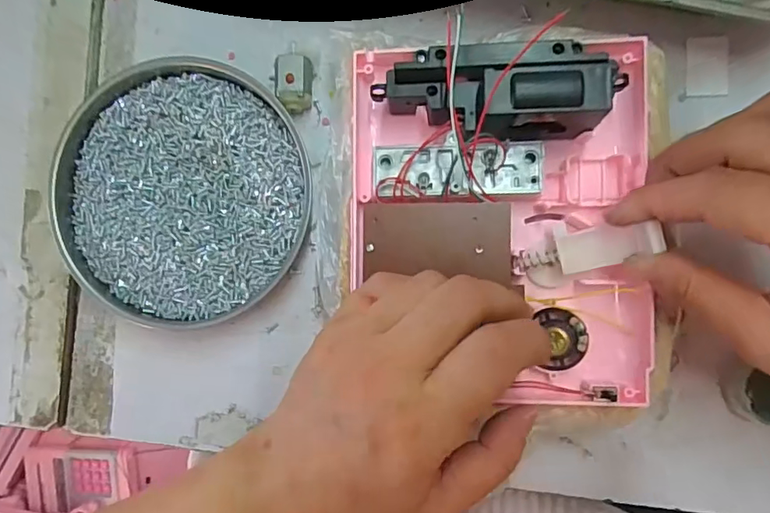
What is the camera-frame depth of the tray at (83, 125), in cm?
27.4
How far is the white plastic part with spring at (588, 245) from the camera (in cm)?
22.6
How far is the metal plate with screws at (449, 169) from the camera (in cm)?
23.8
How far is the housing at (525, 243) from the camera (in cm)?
23.3
